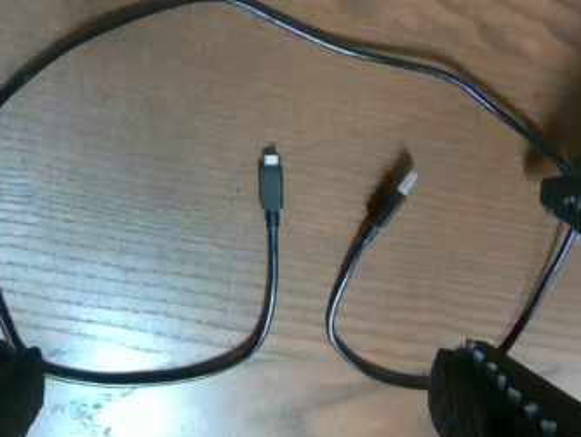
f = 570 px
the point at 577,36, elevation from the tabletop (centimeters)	0.0
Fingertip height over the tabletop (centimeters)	17.5
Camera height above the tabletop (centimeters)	25.7
